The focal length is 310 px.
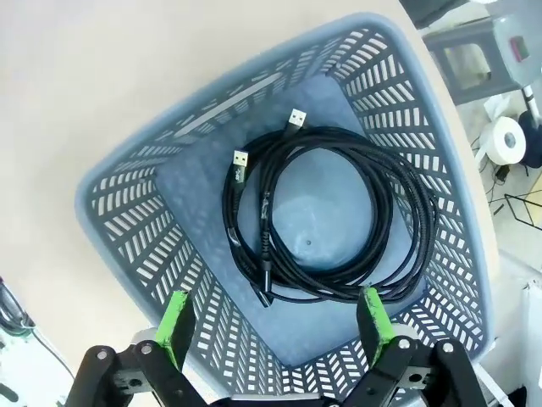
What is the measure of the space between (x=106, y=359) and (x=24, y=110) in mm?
327

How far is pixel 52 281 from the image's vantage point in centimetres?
30.6

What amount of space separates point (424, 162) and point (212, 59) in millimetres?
206

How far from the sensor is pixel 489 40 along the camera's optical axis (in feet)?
2.408

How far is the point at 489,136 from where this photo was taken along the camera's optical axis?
1103 mm

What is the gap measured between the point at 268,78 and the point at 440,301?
28.8 cm

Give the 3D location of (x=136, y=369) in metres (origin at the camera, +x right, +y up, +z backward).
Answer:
(-0.044, -0.052, -0.084)

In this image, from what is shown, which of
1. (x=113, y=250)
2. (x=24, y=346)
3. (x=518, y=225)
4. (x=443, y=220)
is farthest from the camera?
(x=518, y=225)

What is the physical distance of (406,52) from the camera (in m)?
0.151

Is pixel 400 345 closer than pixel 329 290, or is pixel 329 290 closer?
pixel 400 345

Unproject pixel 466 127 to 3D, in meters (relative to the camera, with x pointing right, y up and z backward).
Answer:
(0.892, 0.377, -1.167)

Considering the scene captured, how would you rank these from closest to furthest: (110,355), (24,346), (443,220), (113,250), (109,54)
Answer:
(110,355)
(113,250)
(443,220)
(109,54)
(24,346)

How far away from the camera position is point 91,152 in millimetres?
272

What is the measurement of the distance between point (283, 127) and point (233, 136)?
47 mm

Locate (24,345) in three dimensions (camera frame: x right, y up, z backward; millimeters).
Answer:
(-534, -292, -455)

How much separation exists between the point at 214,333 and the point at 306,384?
0.498 ft

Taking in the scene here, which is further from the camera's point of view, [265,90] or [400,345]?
[265,90]

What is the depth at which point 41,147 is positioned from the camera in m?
0.265

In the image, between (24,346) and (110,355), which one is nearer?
(110,355)

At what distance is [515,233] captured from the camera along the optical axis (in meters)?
1.282

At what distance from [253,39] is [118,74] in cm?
13.7

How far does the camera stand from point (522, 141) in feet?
3.436

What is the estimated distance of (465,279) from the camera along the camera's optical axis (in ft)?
0.727
